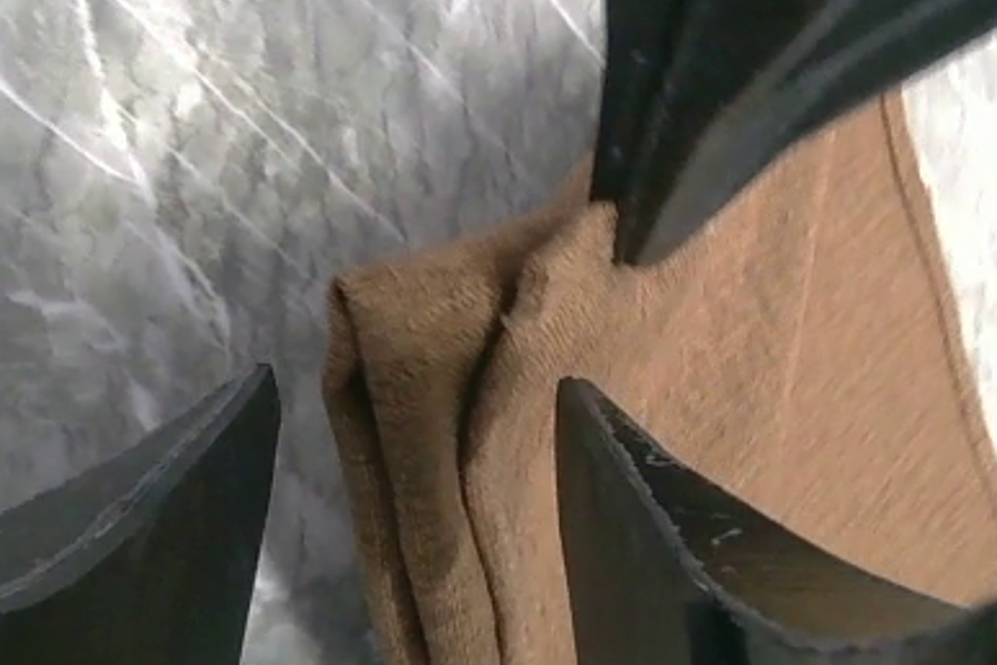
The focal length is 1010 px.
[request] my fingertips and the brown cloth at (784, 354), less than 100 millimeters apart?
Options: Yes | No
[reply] No
